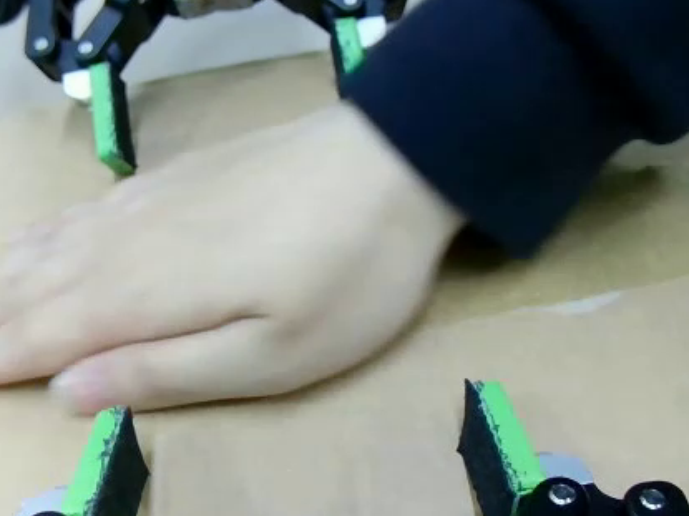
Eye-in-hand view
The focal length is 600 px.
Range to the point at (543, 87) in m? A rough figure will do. 0.14 metres
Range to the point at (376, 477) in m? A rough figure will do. 0.14 metres
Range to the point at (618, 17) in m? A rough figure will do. 0.13 metres
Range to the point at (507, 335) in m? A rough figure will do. 0.17 metres
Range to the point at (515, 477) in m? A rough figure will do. 0.11 metres
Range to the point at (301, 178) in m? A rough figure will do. 0.15 metres
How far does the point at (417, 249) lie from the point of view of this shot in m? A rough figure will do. 0.16 metres
